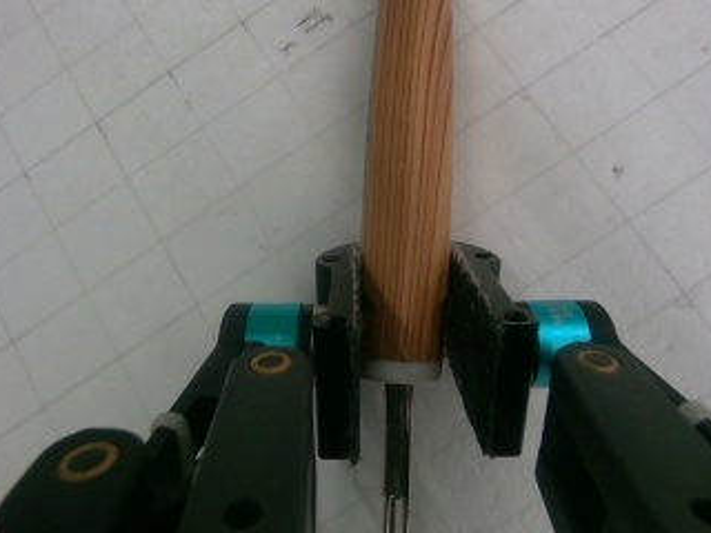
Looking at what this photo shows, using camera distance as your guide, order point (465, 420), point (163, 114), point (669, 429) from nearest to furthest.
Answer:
point (669, 429) → point (465, 420) → point (163, 114)

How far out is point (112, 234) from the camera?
125 mm

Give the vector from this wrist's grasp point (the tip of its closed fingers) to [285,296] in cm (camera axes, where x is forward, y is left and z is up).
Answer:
(0.4, 2.5, -0.1)

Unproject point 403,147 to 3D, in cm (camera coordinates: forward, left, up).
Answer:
(8.9, -0.9, 2.2)

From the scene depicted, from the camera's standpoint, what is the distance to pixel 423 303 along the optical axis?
88 mm

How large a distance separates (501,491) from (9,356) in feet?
0.412

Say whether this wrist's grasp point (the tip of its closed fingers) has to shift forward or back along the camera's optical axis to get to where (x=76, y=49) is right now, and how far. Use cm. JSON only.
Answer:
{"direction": "forward", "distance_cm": 2.1}

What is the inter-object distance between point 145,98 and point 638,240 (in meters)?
0.127

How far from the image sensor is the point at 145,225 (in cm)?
12.4

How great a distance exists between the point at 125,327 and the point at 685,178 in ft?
0.449

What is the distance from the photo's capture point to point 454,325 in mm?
87

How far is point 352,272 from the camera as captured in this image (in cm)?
8.6

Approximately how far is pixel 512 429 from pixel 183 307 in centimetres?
8.2

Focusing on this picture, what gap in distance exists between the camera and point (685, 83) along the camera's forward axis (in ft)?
0.361

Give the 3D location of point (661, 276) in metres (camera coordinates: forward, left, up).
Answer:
(0.105, -0.067, -0.002)

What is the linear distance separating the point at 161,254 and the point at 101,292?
0.061 feet

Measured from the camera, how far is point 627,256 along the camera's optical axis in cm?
10.7

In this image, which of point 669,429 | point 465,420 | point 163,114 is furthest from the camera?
point 163,114

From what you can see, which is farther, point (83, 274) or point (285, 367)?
point (83, 274)

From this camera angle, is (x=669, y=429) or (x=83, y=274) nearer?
(x=669, y=429)

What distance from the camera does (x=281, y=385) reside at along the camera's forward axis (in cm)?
6.5

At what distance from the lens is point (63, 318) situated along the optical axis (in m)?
0.124

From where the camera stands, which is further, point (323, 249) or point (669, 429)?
point (323, 249)

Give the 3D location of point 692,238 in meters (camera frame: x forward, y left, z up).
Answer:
(0.106, -0.074, 0.006)

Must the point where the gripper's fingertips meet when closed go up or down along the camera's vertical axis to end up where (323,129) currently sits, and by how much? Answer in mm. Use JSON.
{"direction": "up", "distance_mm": 40}

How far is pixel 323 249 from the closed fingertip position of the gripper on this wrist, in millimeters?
20

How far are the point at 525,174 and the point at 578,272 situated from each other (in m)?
0.025
